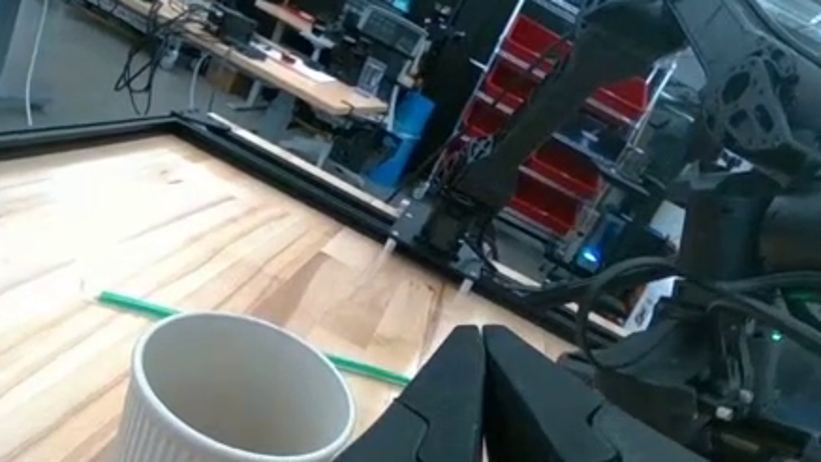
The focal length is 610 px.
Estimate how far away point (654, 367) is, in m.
0.300
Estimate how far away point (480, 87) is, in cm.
386.0
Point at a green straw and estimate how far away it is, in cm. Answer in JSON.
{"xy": [132, 305], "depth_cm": 41.6}
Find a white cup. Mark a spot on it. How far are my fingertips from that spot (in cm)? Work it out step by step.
Where the fingertips would meet: at (485, 359), depth ≈ 11.0 cm
White cup: at (241, 400), depth ≈ 26.0 cm
Forward = object depth - fingertip depth = 26.0 - 11.0 = 15.0 cm
Right of the fingertips ≈ -9.0 cm
Down from the fingertips ≈ 4.4 cm
Distance = √(forward² + right² + down²) = √(15.0² + (-9.0)² + 4.4²) = 18.0 cm
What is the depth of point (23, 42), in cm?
283.1
